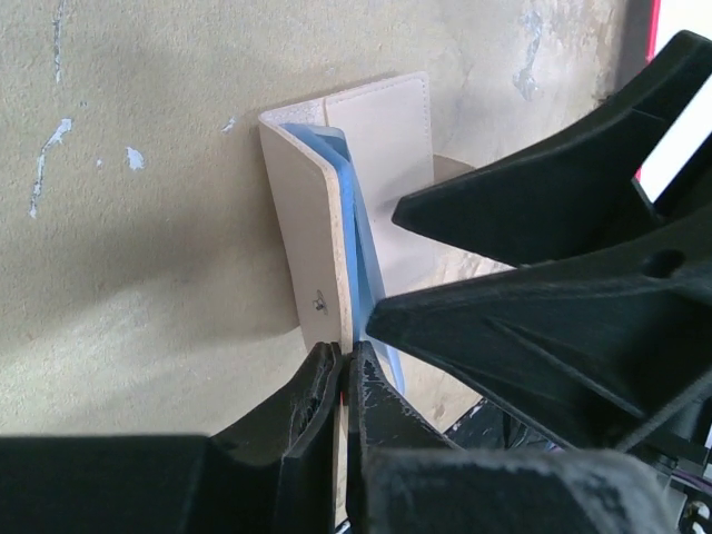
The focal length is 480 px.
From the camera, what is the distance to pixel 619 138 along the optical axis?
0.543 feet

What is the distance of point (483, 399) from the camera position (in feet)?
1.296

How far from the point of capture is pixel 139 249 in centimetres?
16.5

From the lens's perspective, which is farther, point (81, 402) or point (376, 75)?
point (376, 75)

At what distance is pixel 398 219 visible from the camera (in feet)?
0.646

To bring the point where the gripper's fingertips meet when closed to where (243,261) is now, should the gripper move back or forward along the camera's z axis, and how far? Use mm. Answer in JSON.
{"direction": "forward", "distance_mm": 48}

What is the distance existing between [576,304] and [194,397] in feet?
0.488

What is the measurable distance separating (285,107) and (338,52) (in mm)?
38

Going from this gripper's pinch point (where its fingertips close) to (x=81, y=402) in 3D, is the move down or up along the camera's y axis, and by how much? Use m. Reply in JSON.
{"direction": "down", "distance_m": 0.019}

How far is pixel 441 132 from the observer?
10.66 inches

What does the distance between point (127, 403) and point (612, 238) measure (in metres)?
0.191

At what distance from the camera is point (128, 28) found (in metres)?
0.147

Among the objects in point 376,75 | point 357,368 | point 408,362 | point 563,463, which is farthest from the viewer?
point 408,362

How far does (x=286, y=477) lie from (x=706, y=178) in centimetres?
15.9

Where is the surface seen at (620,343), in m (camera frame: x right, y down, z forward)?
(0.071, 0.021, 0.126)

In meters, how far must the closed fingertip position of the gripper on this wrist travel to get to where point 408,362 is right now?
0.161

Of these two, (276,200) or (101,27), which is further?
(276,200)

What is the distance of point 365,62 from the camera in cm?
21.9

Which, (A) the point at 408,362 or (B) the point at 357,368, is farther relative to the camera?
(A) the point at 408,362

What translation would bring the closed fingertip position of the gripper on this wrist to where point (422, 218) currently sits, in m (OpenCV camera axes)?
(0.030, -0.046, 0.047)

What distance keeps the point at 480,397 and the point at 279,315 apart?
0.239m

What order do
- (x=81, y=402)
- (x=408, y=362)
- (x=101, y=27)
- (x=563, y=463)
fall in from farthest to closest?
1. (x=408, y=362)
2. (x=81, y=402)
3. (x=101, y=27)
4. (x=563, y=463)

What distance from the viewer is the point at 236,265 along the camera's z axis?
0.194 metres

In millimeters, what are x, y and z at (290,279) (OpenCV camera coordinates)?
(-29, 6, 216)

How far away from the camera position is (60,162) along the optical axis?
5.61 inches

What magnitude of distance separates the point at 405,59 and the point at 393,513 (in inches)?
9.43

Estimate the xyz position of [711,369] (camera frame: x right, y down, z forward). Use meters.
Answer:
(0.083, 0.024, 0.107)
